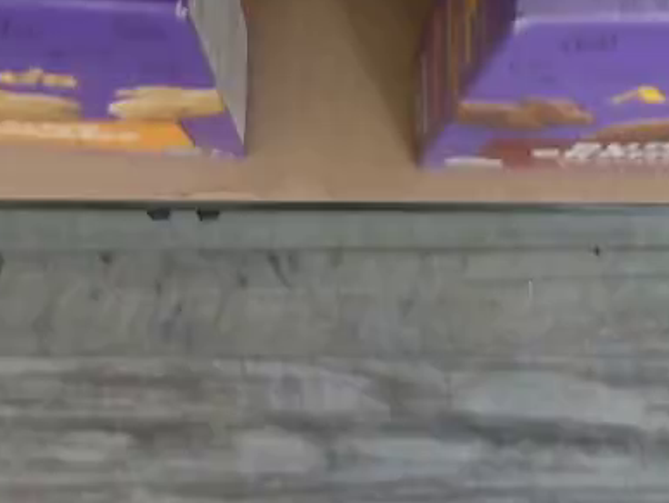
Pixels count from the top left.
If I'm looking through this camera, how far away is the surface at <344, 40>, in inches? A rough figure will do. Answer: 16 in
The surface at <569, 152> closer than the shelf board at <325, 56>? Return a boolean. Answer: true
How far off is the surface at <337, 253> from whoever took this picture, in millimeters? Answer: 469 mm
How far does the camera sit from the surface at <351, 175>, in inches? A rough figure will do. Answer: 16 in
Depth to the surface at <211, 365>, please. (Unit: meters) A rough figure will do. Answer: 0.46 m
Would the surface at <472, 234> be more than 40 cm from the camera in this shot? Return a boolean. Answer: true
